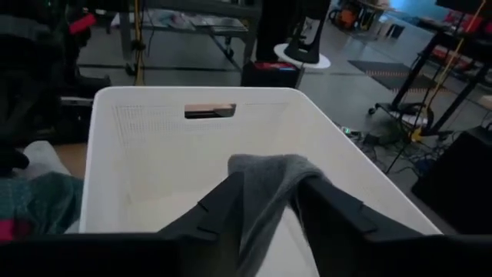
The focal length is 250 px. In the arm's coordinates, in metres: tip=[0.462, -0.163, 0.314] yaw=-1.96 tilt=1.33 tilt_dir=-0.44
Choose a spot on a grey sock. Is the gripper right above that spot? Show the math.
Grey sock: at (269, 181)
Spot straight below the gripper: (273, 182)
Error right in the picture ≈ -0.001 m
Error up in the picture ≈ 0.002 m
Picture right, in the arm's axes = (cos(yaw), sin(yaw)) = (cos(-1.96), sin(-1.96)) = (-0.379, -0.925)
Picture up, in the arm's axes = (-sin(yaw), cos(yaw)) = (0.925, -0.379)
Move = error right * picture right + error up * picture up = -0.001 * (-0.379, -0.925) + 0.002 * (0.925, -0.379) = (0.002, 0.000) m
Target = tip + move = (0.462, -0.163) + (0.002, 0.000) = (0.464, -0.163) m
Distance to move = sqrt(0.002^2 + 0.000^2) = 0.002 m
Lined up (within 0.02 m)? 0.002 < 0.02, so yes
